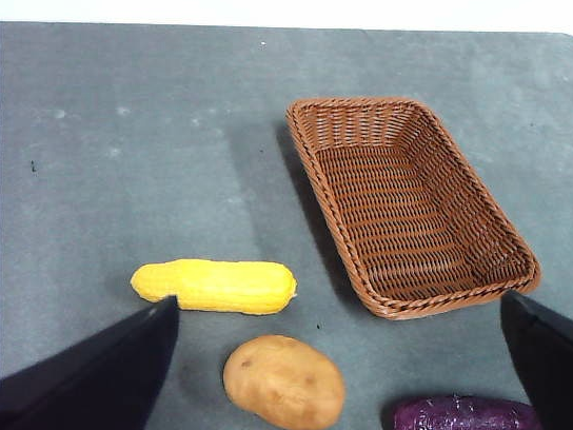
the purple eggplant or the basket nearer to camera The closer one is the purple eggplant.
What is the real-world size of the round brown potato at its longest? 9.1 cm or so.
The round brown potato is how far from the camera? Looks like 34.2 cm.
